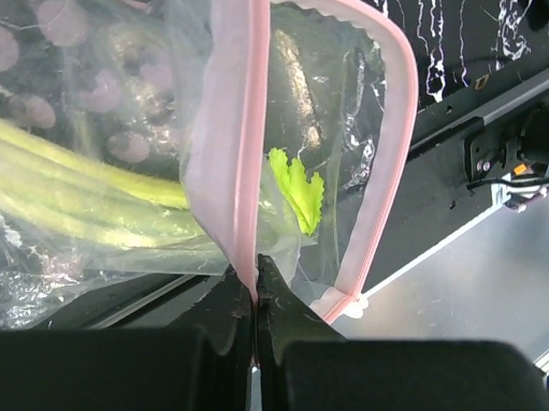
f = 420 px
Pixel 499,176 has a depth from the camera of 48.6cm.
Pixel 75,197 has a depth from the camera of 26.9cm.
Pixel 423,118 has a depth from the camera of 41.6cm.
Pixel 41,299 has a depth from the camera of 28.9cm.
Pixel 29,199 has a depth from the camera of 25.7cm.
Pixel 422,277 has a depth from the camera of 49.4cm.
